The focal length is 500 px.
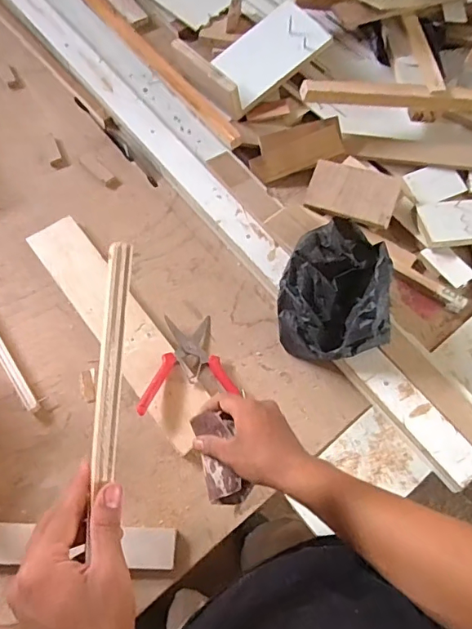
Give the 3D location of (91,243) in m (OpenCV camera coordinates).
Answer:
(-0.228, -0.113, 0.786)

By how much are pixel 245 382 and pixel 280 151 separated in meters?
0.408

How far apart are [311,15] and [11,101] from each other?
1.887ft

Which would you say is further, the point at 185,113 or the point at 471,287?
the point at 185,113

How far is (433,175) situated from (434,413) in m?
0.415

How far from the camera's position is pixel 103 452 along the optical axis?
38.4 centimetres

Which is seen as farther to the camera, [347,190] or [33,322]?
[347,190]

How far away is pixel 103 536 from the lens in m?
0.354

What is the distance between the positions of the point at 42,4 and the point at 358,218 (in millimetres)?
742

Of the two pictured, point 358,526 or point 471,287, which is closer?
point 358,526

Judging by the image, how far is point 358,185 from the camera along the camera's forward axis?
81.7 centimetres

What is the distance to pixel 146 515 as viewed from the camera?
65.7cm

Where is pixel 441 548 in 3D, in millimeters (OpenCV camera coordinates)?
(170, 193, 409)

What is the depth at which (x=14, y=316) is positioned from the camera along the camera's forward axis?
29.20 inches

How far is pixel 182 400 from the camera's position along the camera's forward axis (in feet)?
2.278

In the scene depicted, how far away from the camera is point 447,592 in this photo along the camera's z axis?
0.398m

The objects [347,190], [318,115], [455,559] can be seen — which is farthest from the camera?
[318,115]

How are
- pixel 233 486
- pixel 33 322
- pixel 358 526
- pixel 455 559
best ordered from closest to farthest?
pixel 455 559 → pixel 358 526 → pixel 233 486 → pixel 33 322

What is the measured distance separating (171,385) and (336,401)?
0.790 ft

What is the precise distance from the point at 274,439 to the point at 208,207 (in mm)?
424

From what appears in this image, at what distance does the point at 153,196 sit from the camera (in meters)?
0.848

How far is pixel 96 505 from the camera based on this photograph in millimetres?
370

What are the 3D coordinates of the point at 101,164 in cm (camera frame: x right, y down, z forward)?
(-23.3, -26.0, 86.3)
